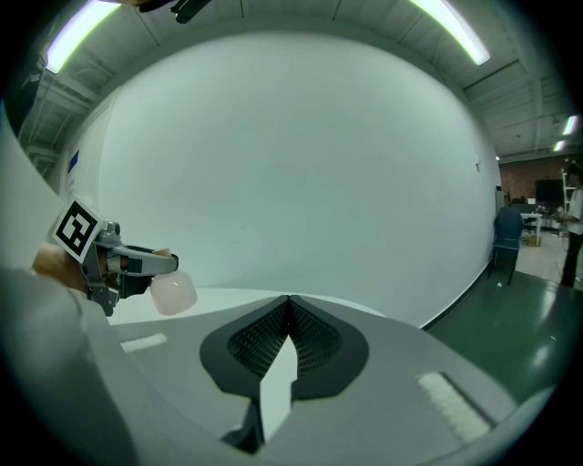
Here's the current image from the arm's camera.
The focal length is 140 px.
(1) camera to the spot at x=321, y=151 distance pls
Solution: ~45.6 cm.
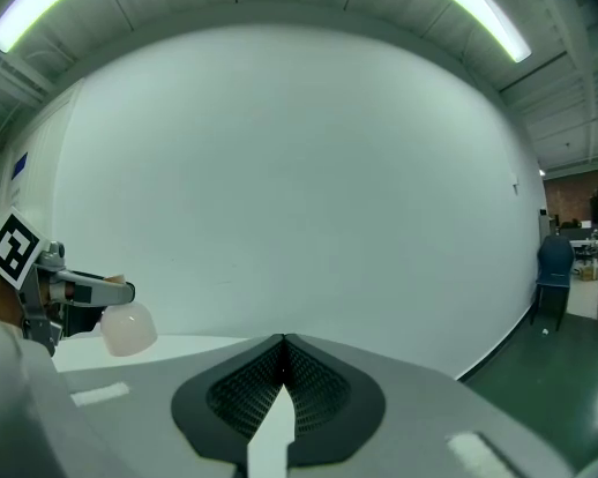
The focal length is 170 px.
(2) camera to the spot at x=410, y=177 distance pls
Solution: ~61.4 cm.
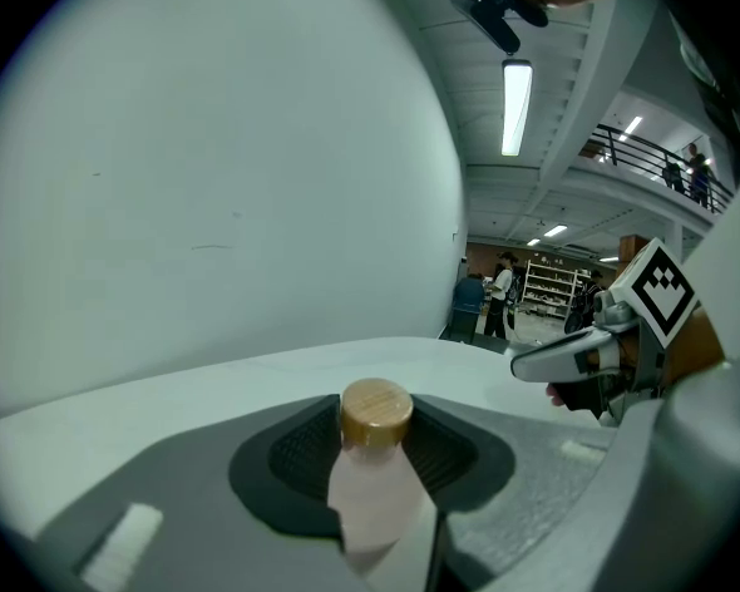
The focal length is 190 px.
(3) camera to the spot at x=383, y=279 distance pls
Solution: ~66.8 cm.
